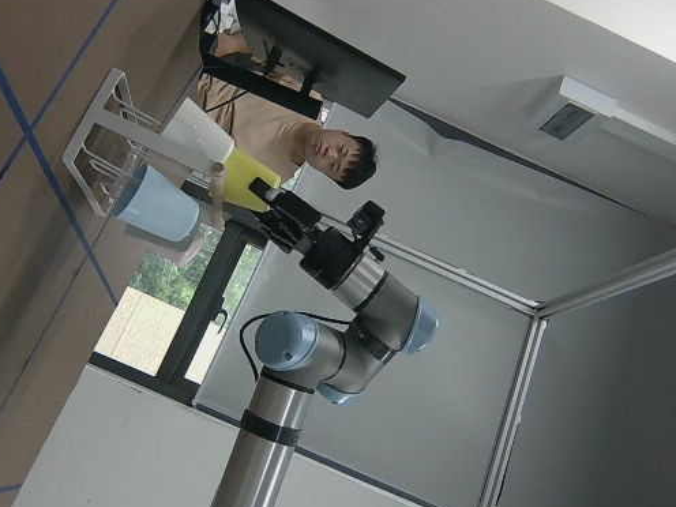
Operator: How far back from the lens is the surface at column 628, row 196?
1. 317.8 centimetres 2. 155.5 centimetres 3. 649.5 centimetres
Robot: 1
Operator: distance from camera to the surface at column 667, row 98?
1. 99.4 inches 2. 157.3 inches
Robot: 1
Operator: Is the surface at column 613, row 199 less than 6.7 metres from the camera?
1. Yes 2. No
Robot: 1
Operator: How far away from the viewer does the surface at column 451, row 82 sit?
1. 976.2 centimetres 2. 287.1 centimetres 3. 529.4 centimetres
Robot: 2
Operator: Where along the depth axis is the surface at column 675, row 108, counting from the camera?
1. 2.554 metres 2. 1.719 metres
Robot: 1
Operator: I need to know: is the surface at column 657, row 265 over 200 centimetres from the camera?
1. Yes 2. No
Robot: 2
